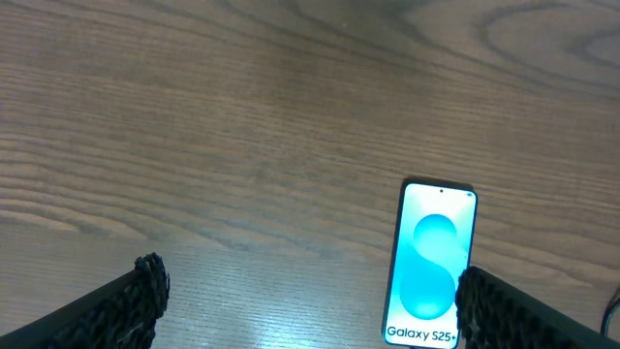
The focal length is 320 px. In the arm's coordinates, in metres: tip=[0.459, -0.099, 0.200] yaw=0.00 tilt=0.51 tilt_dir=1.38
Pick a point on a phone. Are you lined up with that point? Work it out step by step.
Phone: pixel (433, 234)
Where the gripper would land: (288, 218)
Error right in the image ≈ 0.140 m
Error up in the image ≈ -0.015 m
Image right, in the arm's axes = (cos(yaw), sin(yaw)) = (cos(0.00), sin(0.00)) = (1.000, 0.000)
Image up, in the arm's axes = (-sin(yaw), cos(yaw)) = (0.000, 1.000)
Move = error right * image right + error up * image up = 0.140 * (1.000, 0.000) + (-0.015) * (0.000, 1.000) = (0.140, -0.015) m
New position = tip + move = (0.459, -0.099) + (0.140, -0.015) = (0.599, -0.114) m
Length of the move = sqrt(0.140^2 + (-0.015)^2) = 0.141 m
Lined up (within 0.02 m)? 0.141 >= 0.02, so no
